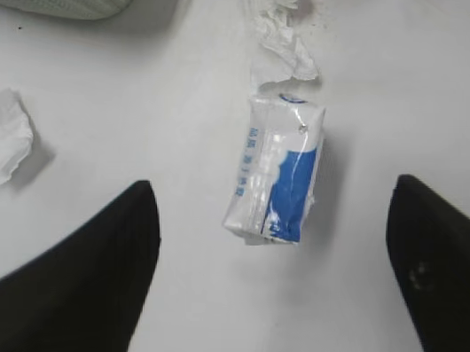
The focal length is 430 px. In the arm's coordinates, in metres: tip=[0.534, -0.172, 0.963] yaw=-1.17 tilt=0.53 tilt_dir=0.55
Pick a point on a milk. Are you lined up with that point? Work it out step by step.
Milk: at (276, 170)
Going straight down, the gripper lands at: (286, 194)
Offset right in the image ≈ -0.004 m
Offset up in the image ≈ 0.010 m
Image right, in the arm's axes = (cos(yaw), sin(yaw)) = (cos(-1.17), sin(-1.17)) = (0.390, -0.921)
Image up, in the arm's axes = (-sin(yaw), cos(yaw)) = (0.921, 0.390)
Move = offset right × image right + offset up × image up = -0.004 × (0.390, -0.921) + 0.010 × (0.921, 0.390) = (0.008, 0.008) m
Target = tip + move = (0.534, -0.172) + (0.008, 0.008) = (0.542, -0.164) m
Distance to move = √(0.008² + 0.008²) = 0.011 m
Lined up (within 0.02 m)? 0.011 < 0.02, so yes
